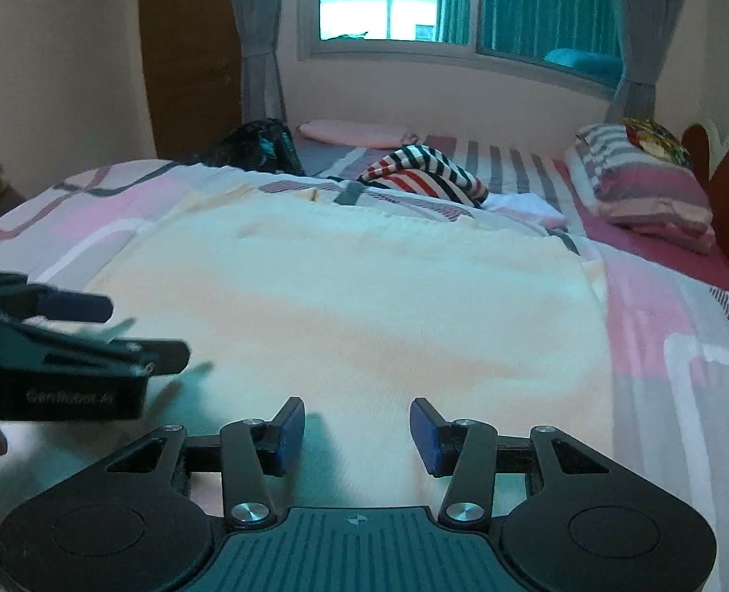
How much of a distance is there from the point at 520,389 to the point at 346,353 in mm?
103

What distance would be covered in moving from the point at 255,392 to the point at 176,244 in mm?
188

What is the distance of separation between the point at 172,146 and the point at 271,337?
8.233 feet

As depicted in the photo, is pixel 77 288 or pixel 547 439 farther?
pixel 77 288

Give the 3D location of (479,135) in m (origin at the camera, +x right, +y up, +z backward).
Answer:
(0.558, 0.789, -1.596)

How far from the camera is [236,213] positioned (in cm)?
34.2

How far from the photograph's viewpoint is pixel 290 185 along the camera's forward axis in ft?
1.328

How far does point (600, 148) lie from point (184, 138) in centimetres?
232.8

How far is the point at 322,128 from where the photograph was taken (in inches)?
60.13

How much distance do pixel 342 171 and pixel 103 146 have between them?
1885 mm

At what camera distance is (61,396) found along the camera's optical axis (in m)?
0.098

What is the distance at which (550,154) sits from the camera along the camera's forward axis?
5.019 ft

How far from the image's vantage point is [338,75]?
1.611 meters

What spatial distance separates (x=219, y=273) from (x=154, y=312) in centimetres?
6.0

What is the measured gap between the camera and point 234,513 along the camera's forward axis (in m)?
0.054

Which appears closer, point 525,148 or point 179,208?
point 179,208

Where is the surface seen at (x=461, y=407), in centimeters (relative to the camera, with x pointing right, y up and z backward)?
(5.1, -5.8, -18.1)

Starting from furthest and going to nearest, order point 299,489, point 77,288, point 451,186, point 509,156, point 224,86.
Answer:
1. point 224,86
2. point 509,156
3. point 451,186
4. point 77,288
5. point 299,489

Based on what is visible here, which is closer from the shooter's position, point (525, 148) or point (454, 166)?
point (454, 166)

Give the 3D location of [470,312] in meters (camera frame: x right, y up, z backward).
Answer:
(0.071, -0.011, -0.238)

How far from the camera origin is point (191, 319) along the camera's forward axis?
0.225 meters

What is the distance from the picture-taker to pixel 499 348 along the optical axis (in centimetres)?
21.4

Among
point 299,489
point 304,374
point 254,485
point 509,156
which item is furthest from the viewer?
point 509,156
